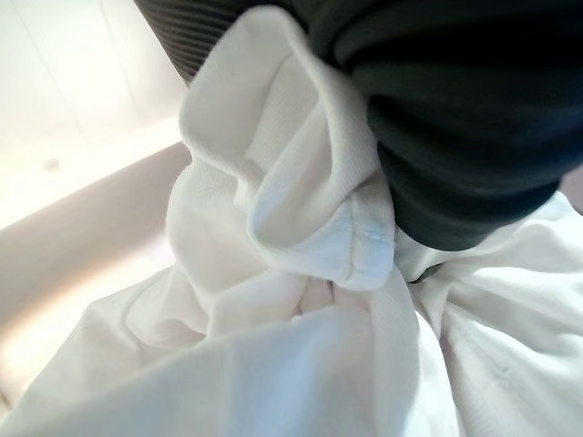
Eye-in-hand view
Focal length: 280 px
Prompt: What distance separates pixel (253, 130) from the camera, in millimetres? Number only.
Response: 77

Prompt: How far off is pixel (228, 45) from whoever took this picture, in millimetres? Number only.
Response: 68

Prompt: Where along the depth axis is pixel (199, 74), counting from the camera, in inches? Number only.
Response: 2.6

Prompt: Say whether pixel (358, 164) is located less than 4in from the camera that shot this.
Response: Yes

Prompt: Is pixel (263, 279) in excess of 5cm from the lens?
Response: Yes

